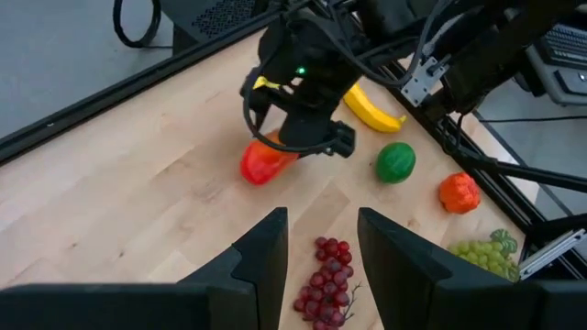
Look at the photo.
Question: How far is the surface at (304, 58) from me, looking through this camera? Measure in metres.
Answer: I'd say 0.285 metres.

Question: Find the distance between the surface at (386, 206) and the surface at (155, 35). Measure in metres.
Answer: I'd say 1.350 metres.

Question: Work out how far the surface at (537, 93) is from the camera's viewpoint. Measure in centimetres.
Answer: Somewhere near 91.0 centimetres.

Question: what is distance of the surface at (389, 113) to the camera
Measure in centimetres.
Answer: 63.0 centimetres from the camera.

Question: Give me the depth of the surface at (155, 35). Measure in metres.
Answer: The camera is 1.367 metres from the surface at (155, 35).

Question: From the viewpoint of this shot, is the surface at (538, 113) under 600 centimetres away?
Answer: Yes

